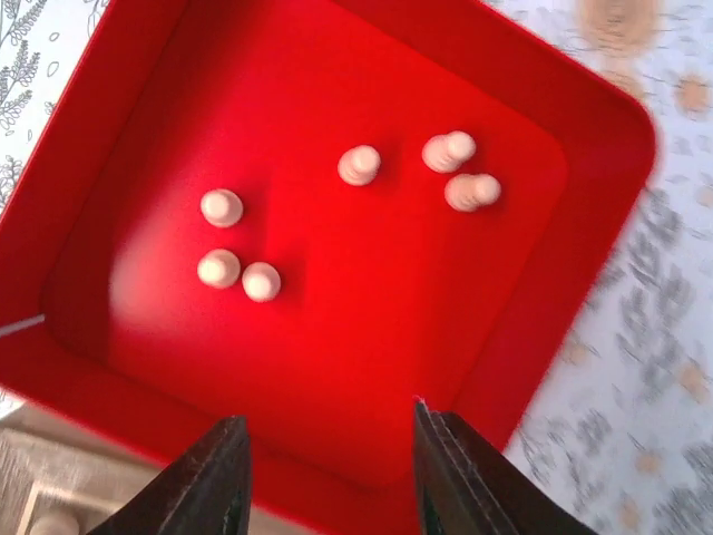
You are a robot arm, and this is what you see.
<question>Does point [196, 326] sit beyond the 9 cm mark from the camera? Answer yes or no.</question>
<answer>yes</answer>
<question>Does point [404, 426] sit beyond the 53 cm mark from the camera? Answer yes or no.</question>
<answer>no</answer>
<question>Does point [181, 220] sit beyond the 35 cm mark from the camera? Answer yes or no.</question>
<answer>no</answer>
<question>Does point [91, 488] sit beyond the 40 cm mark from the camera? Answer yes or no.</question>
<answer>no</answer>
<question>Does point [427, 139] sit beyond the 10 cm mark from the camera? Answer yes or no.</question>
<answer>yes</answer>
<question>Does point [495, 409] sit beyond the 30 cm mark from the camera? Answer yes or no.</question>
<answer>no</answer>
